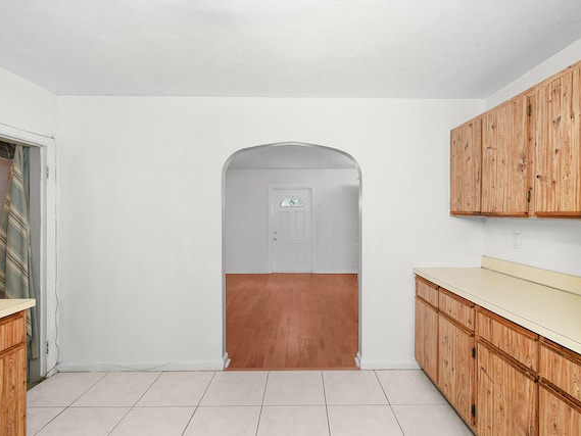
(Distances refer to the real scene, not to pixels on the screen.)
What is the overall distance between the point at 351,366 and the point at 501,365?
159 centimetres

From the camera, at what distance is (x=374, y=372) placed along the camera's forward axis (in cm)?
300

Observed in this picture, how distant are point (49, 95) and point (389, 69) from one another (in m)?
2.89

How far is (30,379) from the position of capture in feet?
9.63

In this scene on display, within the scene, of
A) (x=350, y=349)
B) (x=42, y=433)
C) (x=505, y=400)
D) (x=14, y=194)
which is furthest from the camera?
(x=350, y=349)

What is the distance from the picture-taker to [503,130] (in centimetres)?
222

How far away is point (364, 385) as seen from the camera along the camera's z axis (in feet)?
9.05

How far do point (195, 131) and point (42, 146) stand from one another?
129cm

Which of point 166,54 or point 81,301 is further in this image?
point 81,301

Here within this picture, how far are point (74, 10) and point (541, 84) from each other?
8.47ft

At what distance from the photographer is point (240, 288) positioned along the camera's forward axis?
6.46 meters

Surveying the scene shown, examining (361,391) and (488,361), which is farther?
(361,391)

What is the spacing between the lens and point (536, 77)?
2.39 meters

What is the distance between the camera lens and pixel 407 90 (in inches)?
113

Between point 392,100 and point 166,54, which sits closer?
point 166,54

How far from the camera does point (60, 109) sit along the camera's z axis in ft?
10.2

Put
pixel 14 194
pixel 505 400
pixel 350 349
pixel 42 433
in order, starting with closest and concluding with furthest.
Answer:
1. pixel 505 400
2. pixel 42 433
3. pixel 14 194
4. pixel 350 349

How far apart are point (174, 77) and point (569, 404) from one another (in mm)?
3066

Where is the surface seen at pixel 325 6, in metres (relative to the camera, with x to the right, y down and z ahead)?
(0.18, -1.09, 1.73)

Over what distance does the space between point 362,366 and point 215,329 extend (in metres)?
1.38

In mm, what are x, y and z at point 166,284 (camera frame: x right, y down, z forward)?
(-1116, 602, 3095)

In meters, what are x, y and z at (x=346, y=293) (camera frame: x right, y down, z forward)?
(1.01, 1.35, 5.97)

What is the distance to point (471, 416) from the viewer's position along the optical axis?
203 centimetres
